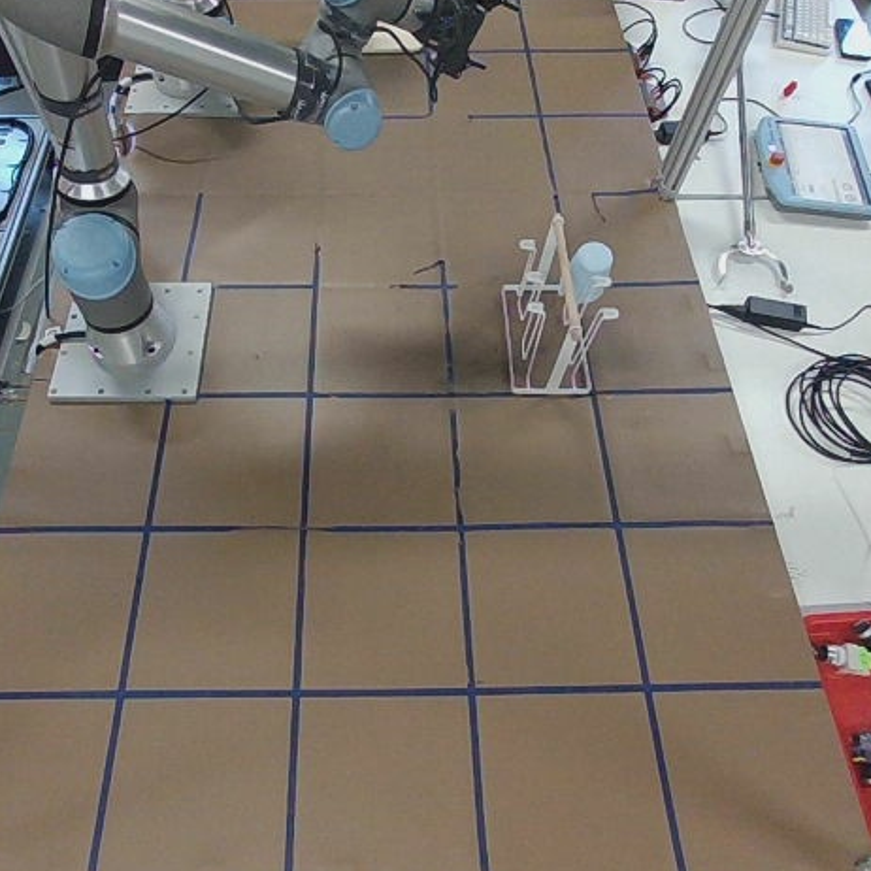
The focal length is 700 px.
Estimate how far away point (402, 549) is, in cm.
104.5
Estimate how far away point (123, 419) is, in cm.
116.0
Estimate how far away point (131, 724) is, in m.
0.928
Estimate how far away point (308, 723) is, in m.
0.928
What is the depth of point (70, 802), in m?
0.884
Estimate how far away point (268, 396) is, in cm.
118.2
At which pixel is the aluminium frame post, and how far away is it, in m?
(704, 100), 1.214 m
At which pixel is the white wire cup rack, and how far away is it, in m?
(547, 349), 1.210 m
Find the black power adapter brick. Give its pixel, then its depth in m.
(773, 312), 1.330 m
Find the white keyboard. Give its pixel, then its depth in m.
(807, 27), 1.766 m
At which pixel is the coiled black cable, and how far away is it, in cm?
(851, 408), 124.4 cm
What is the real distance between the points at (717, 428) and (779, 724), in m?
0.451
